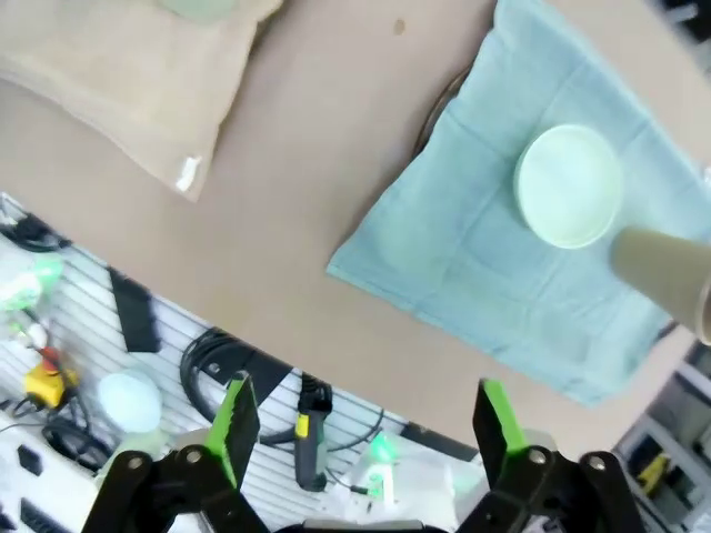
The front-to-back separation from point (616, 120) back to point (571, 390) is 12 cm.
In this photo, of point (83, 171) and point (273, 409), the more distant one is point (273, 409).
Along the camera's viewing axis, point (383, 351) is 43 cm out.
Relative to the camera, point (171, 396) sits at a depth of 60 cm.
Point (499, 264) appears at a camera distance of 39 cm.
